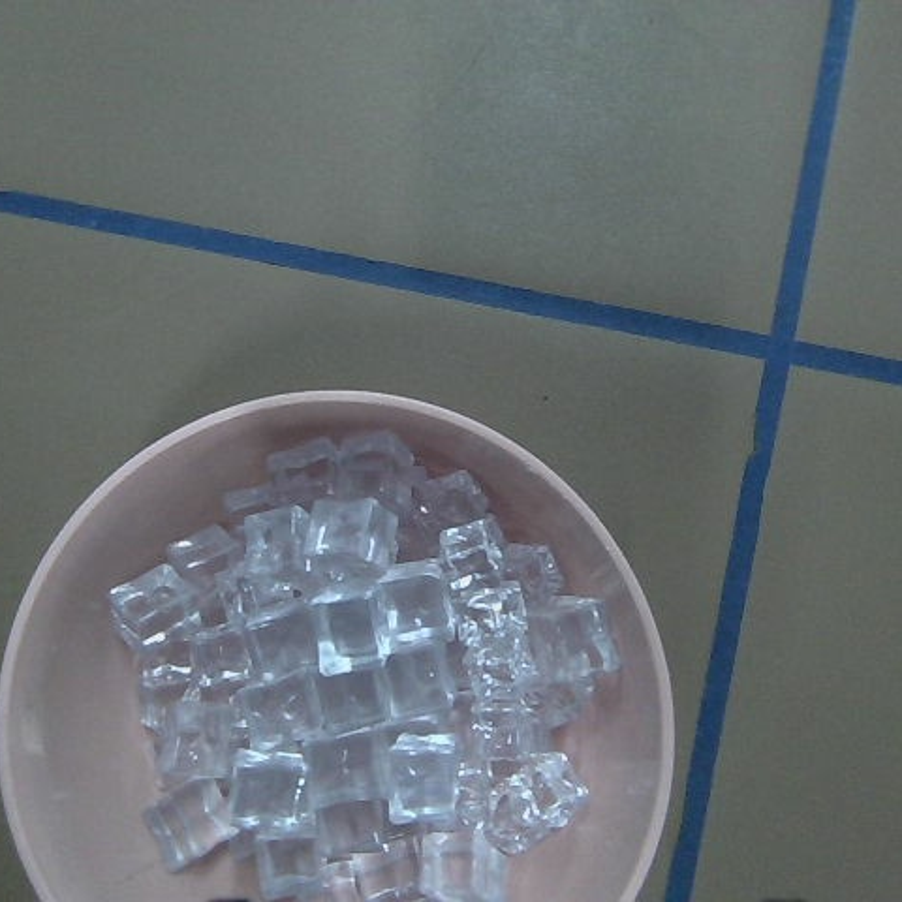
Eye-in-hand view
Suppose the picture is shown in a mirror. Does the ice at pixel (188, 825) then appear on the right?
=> yes
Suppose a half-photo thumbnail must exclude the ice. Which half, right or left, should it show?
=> right
